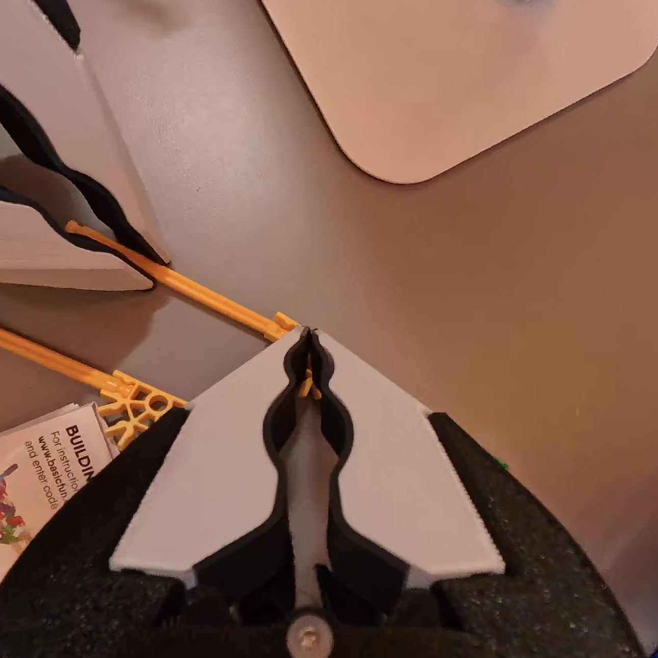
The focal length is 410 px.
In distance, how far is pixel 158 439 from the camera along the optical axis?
3.28 inches

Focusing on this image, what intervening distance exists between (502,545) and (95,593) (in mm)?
63

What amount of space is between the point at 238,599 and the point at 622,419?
7.48 inches

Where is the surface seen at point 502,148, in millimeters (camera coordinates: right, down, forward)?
(74, -75, 189)

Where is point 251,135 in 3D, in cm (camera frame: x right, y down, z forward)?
(-3.0, -7.3, 16.8)

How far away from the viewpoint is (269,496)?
0.071m

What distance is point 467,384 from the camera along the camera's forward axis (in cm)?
17.3

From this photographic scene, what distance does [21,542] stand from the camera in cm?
12.2

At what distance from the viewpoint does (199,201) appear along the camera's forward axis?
6.34 inches

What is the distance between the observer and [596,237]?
0.194 m

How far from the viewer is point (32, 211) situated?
0.102m

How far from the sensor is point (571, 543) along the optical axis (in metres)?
0.065

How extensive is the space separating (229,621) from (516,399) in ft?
0.514

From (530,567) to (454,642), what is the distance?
2.1 centimetres

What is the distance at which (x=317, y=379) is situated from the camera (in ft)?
0.422

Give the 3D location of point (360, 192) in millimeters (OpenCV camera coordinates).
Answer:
(12, -53, 174)
